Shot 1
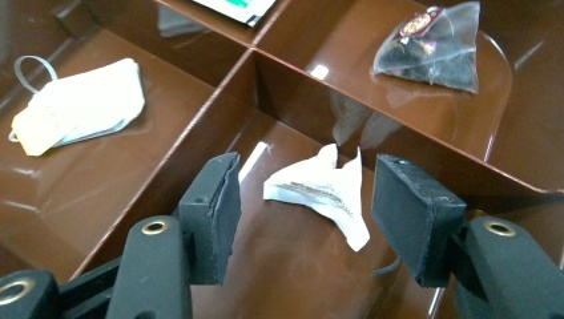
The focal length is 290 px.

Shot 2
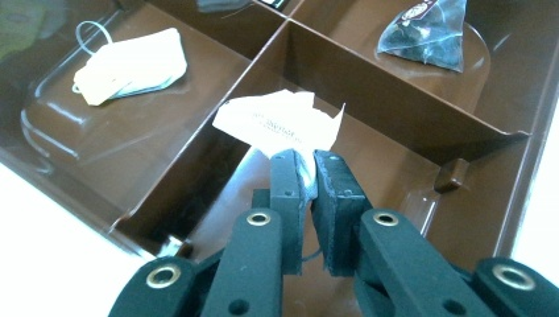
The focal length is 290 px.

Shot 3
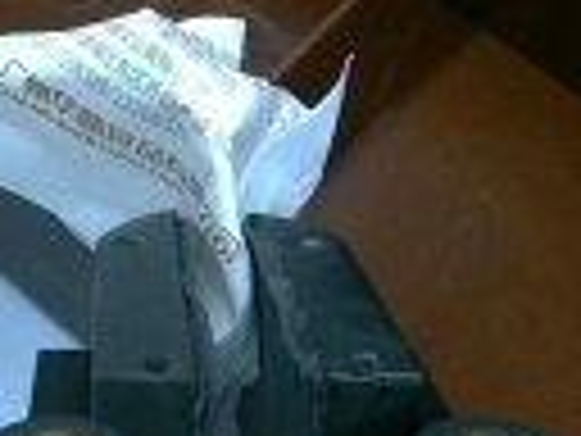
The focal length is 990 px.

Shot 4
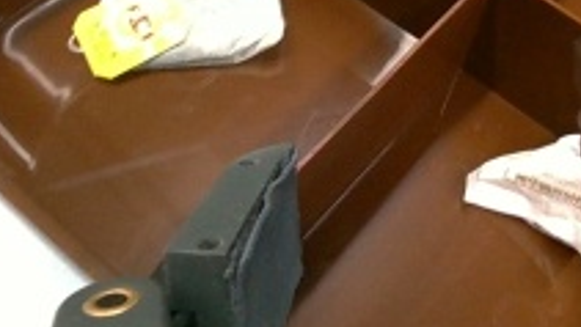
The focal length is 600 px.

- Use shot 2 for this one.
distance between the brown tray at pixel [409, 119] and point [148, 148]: 148 mm
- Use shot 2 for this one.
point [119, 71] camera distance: 171 mm
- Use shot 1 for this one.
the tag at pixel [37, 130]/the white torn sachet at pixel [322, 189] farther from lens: The tag
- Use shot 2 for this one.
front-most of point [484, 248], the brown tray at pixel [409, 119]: Point [484, 248]
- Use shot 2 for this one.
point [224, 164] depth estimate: 165 mm
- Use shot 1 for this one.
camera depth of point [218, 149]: 139 mm
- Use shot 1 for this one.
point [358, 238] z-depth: 127 mm
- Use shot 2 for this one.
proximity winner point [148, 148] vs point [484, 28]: Point [148, 148]
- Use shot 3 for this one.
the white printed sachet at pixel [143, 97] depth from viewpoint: 98 mm
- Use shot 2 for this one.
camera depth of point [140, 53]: 177 mm
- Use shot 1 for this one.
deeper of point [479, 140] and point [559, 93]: Point [479, 140]
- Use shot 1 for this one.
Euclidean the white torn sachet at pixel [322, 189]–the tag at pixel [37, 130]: 146 mm
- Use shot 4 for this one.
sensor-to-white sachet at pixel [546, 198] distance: 161 mm
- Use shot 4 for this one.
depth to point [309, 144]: 189 mm
